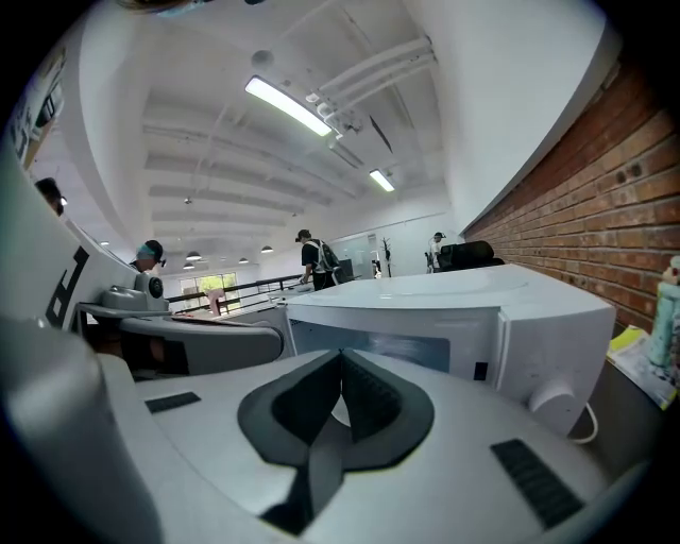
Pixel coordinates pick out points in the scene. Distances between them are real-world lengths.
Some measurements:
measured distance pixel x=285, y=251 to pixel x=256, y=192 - 197.3 cm.
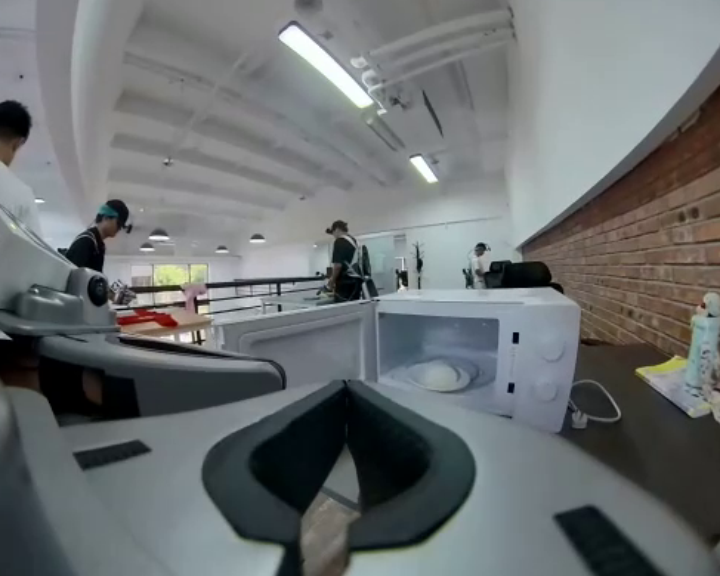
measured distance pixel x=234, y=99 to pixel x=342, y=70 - 152.6 cm.
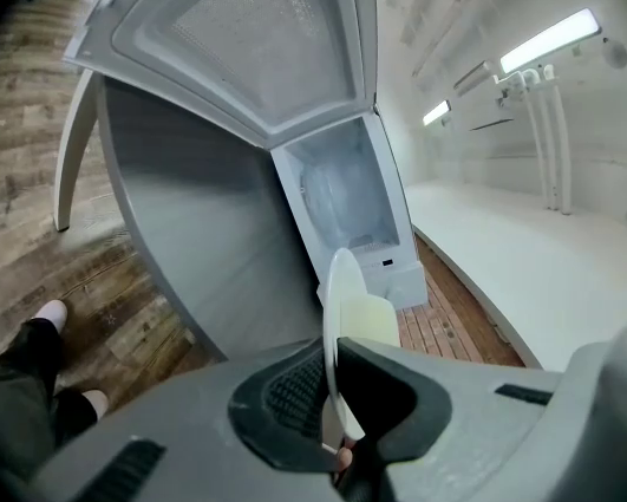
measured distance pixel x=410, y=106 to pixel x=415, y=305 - 509.4 cm.
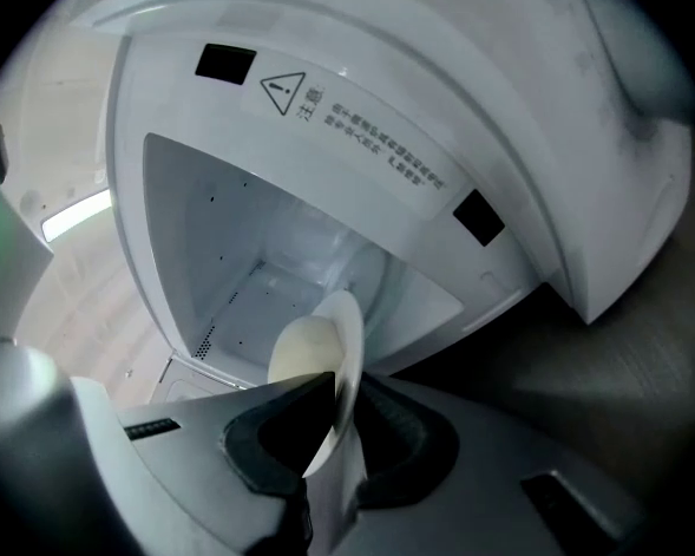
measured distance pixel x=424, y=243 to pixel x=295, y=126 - 6.0 cm.
